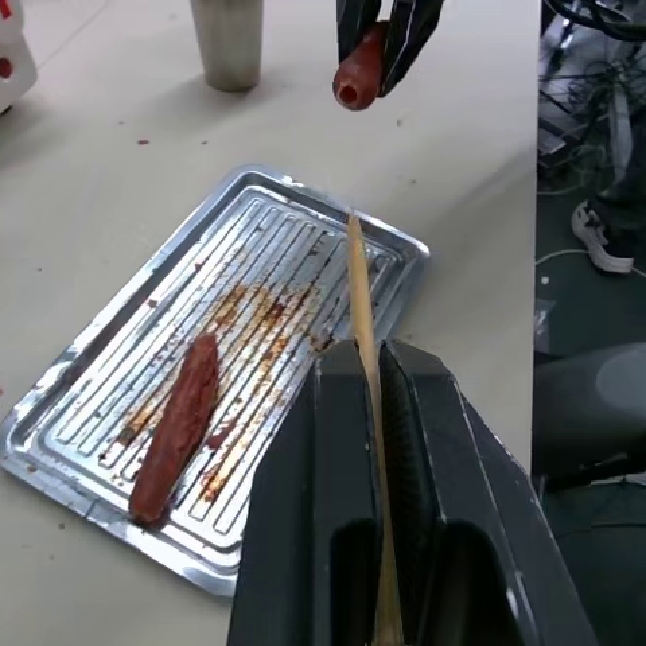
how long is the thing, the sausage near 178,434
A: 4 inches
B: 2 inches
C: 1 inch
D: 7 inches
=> A
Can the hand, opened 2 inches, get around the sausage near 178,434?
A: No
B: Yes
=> B
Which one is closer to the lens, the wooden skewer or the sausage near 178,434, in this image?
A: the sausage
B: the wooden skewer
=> B
